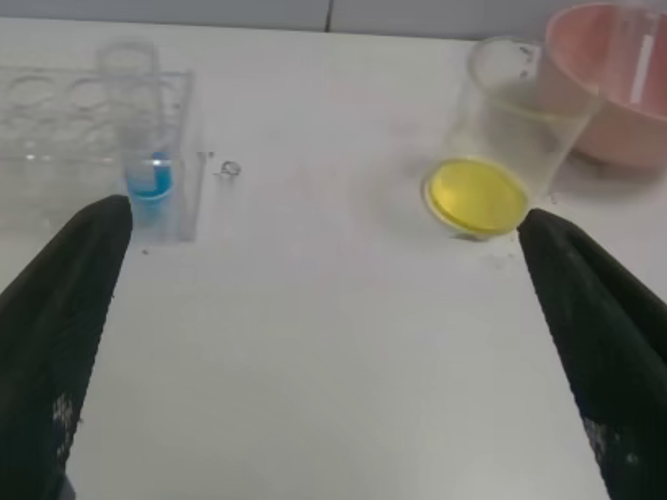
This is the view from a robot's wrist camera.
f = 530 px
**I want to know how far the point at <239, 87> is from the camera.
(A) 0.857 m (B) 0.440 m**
B

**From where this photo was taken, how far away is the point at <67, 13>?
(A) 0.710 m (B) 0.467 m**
B

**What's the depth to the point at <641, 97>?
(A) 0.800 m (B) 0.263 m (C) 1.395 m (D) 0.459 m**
D

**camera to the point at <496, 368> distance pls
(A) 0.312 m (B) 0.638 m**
A

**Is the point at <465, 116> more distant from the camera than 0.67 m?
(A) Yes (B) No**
B

